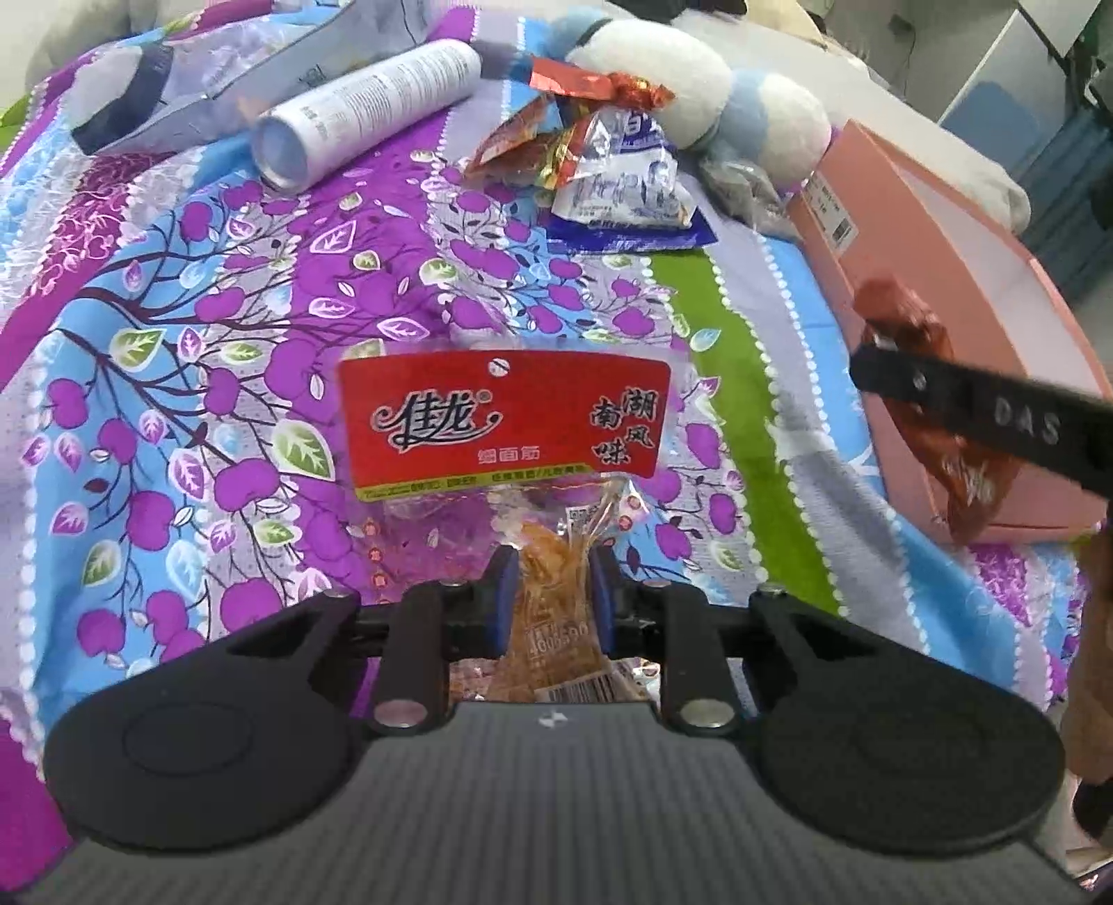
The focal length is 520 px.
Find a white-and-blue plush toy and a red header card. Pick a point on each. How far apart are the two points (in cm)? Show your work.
White-and-blue plush toy: at (774, 124), depth ≈ 34.5 cm
Red header card: at (430, 419), depth ≈ 15.5 cm
Offset in the image plane ≈ 33.2 cm
Depth offset = 34.5 − 15.5 = 19.0 cm
Distance = √(offset in the image plane² + depth offset²) = √(33.2² + 19.0²) = 38.3 cm
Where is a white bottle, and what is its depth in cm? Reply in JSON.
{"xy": [303, 139], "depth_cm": 23.3}
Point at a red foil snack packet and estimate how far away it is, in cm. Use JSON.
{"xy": [975, 475], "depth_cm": 14.9}
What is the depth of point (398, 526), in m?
0.187
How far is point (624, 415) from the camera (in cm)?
17.2
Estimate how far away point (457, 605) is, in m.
0.096
